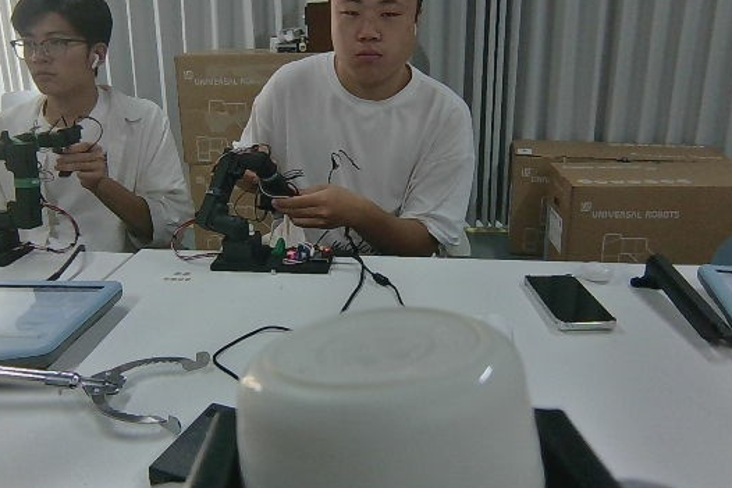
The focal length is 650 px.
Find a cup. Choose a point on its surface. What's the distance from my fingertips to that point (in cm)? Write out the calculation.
Where the fingertips would meet: at (388, 440), depth ≈ 16.0 cm
Cup: at (386, 426), depth ≈ 10.6 cm
Ahead = object depth - fingertip depth = 10.6 - 16.0 = -5.4 cm
Right of the fingertips ≈ -0.4 cm
Down from the fingertips ≈ -2.2 cm
Straight-line distance = sqrt(ahead^2 + right^2 + down^2) = sqrt((-5.4)^2 + (-0.4)^2 + (-2.2)^2) = 5.8 cm
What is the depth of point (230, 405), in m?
0.715
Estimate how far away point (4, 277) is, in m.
1.053
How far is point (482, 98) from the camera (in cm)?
318.1
